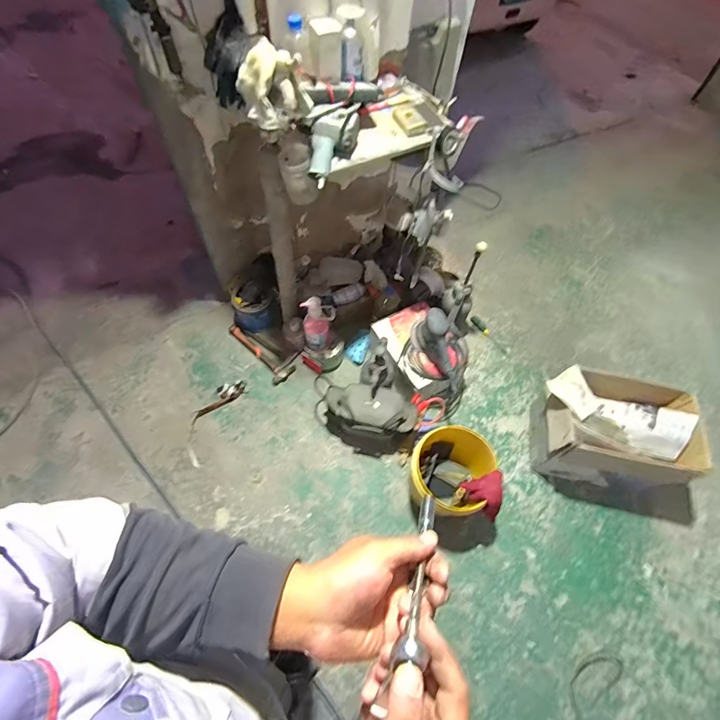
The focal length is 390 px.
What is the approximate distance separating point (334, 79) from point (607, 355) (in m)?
1.529

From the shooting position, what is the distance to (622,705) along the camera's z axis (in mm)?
1135

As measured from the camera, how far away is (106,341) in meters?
1.652

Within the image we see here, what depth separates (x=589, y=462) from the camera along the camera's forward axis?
56.74 inches

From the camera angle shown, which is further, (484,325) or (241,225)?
(484,325)

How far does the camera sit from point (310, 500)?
137.8 cm

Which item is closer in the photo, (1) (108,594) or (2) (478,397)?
(1) (108,594)

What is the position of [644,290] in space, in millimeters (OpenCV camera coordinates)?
(1425, -349, 1972)

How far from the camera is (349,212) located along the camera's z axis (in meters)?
1.504

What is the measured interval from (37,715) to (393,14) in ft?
4.439

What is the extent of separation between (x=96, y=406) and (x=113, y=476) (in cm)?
29.0

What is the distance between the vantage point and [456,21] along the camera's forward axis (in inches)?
45.49

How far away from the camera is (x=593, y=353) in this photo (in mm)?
1729

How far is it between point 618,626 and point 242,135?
74.57 inches

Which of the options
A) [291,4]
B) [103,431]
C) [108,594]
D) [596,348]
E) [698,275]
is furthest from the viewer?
[698,275]

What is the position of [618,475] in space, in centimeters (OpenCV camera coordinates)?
(93.5, 41.7, 142.5)

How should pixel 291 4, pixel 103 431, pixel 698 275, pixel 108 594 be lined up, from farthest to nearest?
pixel 698 275, pixel 103 431, pixel 291 4, pixel 108 594

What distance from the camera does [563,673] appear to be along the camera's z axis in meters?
1.169

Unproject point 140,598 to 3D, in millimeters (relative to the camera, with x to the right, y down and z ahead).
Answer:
(-170, 185, 306)

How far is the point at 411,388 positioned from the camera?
140.4 centimetres

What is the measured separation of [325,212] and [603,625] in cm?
164.5

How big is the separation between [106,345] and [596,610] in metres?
2.041

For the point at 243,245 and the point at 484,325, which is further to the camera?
the point at 484,325
